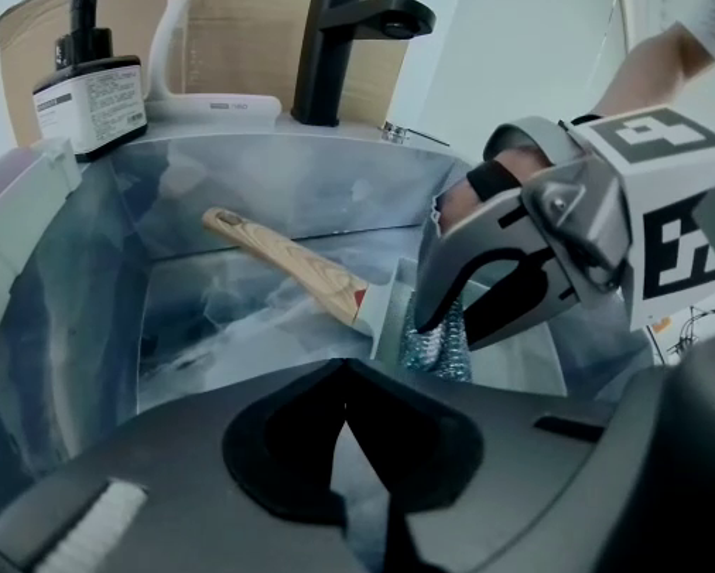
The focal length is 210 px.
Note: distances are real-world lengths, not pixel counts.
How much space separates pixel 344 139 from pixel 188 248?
0.207 m

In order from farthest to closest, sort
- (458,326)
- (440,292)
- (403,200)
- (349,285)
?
(403,200), (349,285), (458,326), (440,292)

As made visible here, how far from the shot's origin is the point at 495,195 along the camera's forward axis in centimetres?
9.1

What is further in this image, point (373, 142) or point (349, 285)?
point (373, 142)

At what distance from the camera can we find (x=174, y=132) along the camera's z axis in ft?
0.372

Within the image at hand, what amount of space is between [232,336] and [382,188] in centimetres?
24.2

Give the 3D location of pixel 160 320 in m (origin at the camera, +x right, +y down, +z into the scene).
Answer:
(-0.180, 0.038, 0.153)

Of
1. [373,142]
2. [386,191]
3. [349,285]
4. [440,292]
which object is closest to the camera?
[440,292]

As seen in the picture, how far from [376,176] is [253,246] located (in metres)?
0.170

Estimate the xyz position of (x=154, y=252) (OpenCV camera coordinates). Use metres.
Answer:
(-0.221, -0.030, 0.174)

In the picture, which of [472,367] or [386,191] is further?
[386,191]

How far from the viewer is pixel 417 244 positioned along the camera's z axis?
339 millimetres

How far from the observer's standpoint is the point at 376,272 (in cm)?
27.2

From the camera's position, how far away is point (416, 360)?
15.6 cm

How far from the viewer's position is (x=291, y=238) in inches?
10.22

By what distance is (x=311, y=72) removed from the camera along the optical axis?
0.150 meters

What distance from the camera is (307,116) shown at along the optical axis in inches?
7.17

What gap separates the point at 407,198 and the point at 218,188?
0.252 metres

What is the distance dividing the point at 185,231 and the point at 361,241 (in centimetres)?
22.4

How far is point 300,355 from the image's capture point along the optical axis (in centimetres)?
17.8

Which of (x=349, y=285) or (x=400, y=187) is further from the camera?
(x=400, y=187)

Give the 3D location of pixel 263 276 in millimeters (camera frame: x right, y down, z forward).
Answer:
(-102, -9, 218)

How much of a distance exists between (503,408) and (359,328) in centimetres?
13.1
